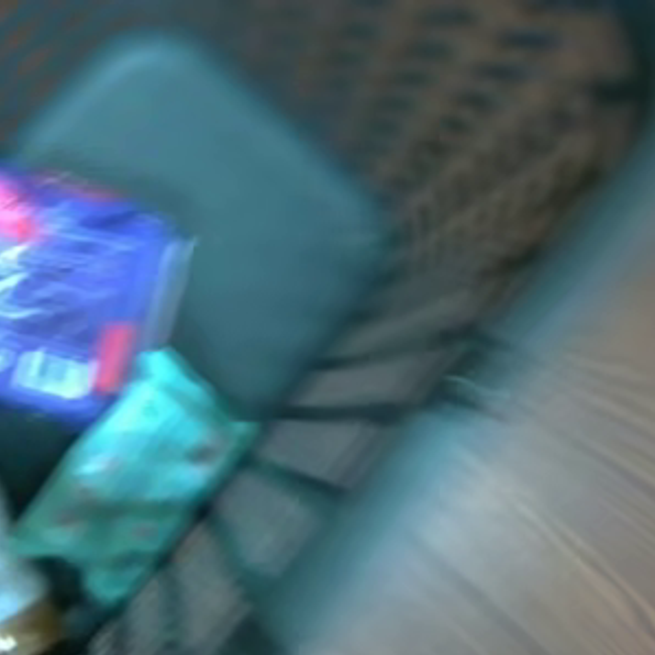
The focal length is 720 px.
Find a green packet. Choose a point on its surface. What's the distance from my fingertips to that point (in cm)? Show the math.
Where the fingertips would meet: at (295, 649), depth ≈ 9.5 cm
Green packet: at (150, 460), depth ≈ 39.1 cm
Ahead = object depth - fingertip depth = 39.1 - 9.5 = 29.6 cm
Right of the fingertips ≈ -8.2 cm
Down from the fingertips ≈ 0.1 cm
Straight-line distance = √(ahead² + right² + down²) = √(29.6² + (-8.2)² + 0.1²) = 30.7 cm
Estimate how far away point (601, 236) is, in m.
0.202
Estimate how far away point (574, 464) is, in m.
0.499
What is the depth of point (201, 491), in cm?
41.2
